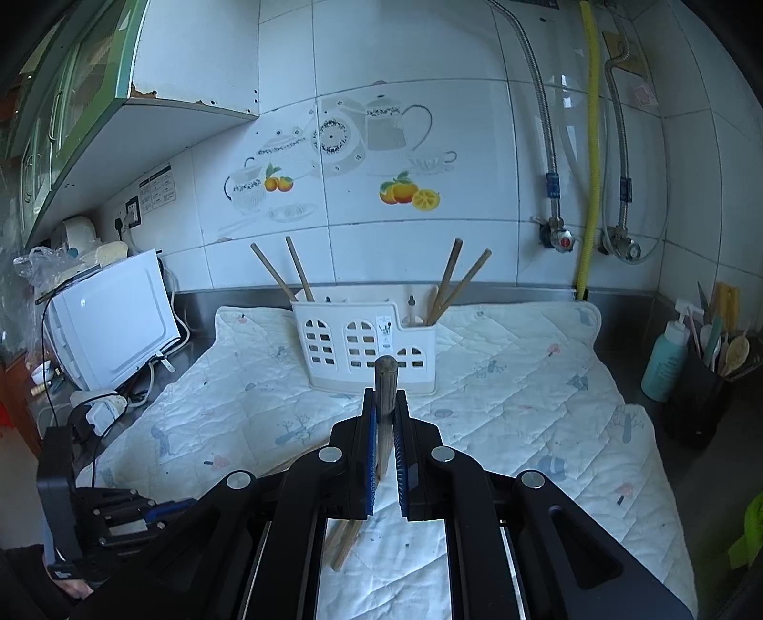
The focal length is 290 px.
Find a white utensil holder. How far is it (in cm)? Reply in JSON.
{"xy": [351, 325], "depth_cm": 37.3}
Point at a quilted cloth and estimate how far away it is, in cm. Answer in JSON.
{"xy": [525, 395], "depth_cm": 37.2}
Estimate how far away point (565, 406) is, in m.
0.33
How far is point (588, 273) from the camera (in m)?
0.42
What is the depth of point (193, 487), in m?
0.26
